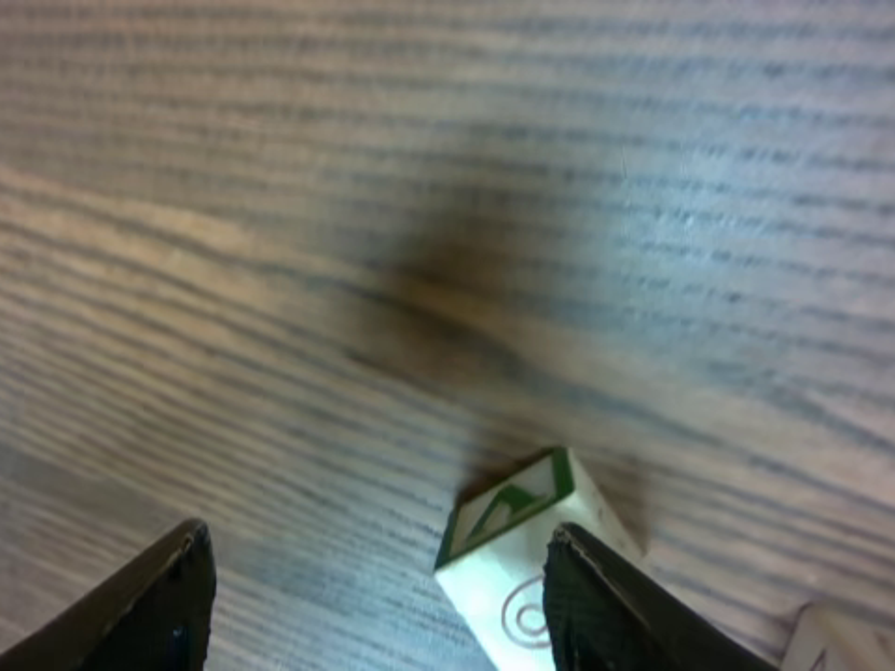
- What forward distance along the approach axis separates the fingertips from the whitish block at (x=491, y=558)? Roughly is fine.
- 12 mm
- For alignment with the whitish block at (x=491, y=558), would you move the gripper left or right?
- right
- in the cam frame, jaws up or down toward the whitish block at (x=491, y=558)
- down
